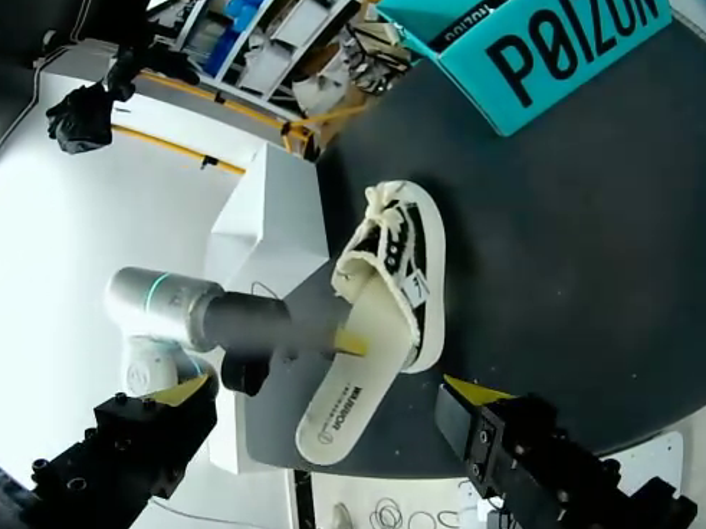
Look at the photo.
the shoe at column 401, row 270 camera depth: 33 cm.
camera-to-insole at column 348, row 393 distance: 30 cm.
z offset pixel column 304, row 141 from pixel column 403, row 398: 194 cm.
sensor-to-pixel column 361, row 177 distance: 57 cm.
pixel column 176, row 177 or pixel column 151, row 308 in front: Pixel column 151, row 308.
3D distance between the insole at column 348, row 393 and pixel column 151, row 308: 27 cm.
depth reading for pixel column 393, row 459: 34 cm.
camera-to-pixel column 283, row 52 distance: 182 cm.
